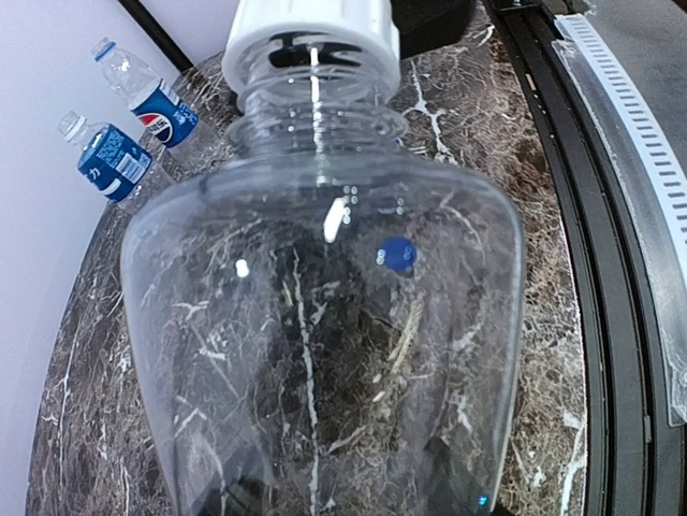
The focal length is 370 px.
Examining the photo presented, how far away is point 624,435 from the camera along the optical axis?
0.528 ft

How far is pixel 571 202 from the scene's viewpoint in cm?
24.9

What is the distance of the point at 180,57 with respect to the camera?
2.728 ft

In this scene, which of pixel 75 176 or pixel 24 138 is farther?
pixel 75 176

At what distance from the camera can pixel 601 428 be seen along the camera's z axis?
0.562 ft

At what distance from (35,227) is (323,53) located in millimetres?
685

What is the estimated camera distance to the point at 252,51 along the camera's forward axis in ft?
0.189

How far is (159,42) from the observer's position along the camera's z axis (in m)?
0.774

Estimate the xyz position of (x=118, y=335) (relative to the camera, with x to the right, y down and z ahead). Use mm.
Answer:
(-274, 100, 409)

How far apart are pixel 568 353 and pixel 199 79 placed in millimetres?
815

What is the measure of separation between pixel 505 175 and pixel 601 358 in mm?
167

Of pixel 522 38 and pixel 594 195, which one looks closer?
pixel 594 195

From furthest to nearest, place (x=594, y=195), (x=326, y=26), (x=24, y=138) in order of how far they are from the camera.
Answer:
(x=24, y=138)
(x=594, y=195)
(x=326, y=26)

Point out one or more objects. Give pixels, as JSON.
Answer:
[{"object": "loose blue cap", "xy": [398, 254]}]

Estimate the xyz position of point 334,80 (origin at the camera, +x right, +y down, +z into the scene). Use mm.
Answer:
(0, -30, 58)

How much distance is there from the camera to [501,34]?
37.6 centimetres

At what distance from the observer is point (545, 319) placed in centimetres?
22.1

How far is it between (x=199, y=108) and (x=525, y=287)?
2.042 ft
